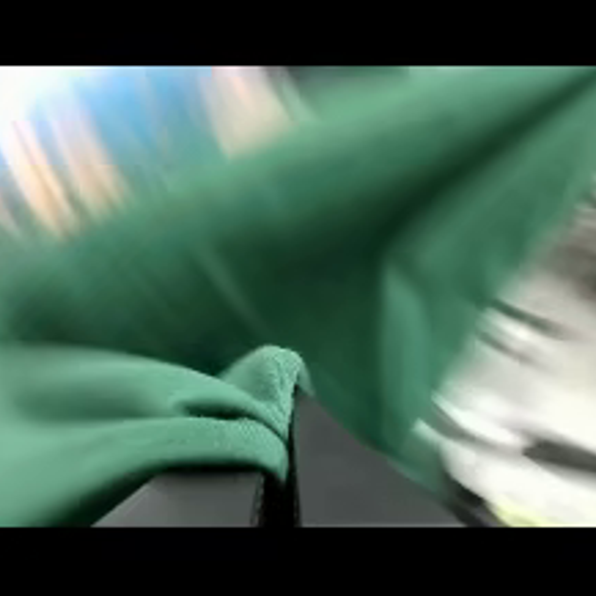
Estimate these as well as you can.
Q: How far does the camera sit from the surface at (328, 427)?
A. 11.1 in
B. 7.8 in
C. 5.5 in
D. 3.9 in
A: C
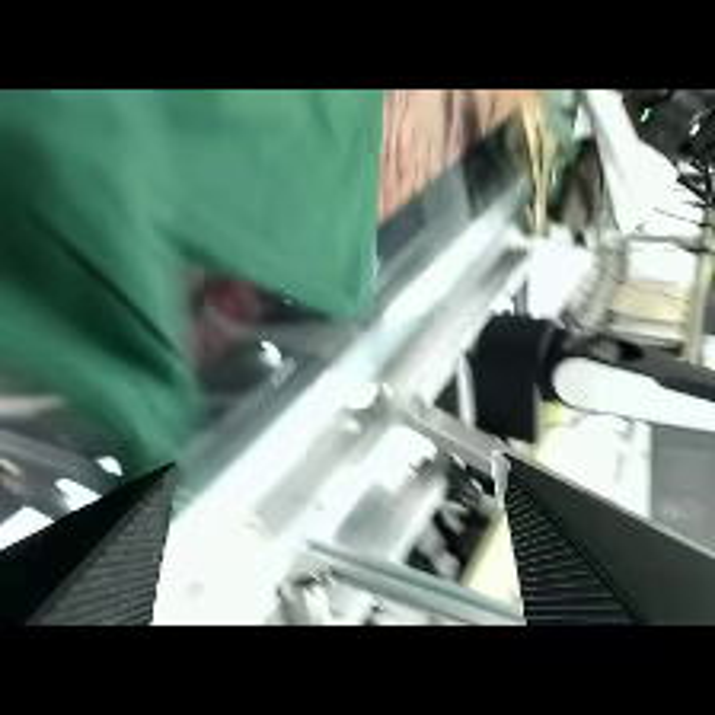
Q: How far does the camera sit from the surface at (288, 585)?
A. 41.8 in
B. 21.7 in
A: B
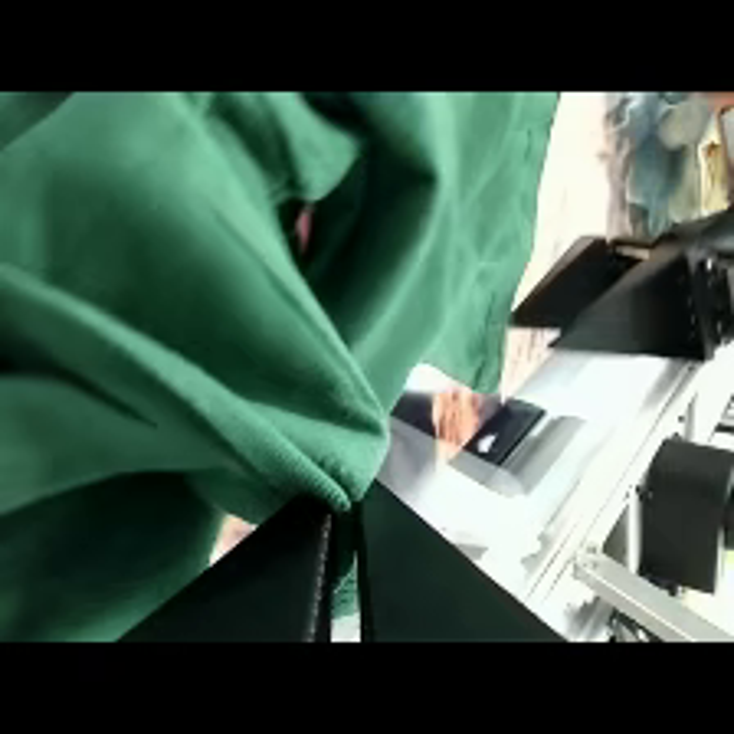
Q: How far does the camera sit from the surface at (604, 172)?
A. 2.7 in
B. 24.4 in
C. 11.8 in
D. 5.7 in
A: B
